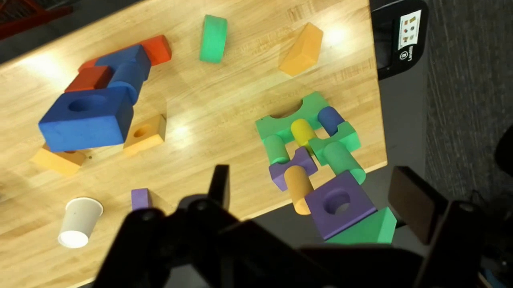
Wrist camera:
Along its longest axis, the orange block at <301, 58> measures 10.1 cm.
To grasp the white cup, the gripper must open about 6.8 cm.
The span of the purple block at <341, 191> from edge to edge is 7.4 cm.
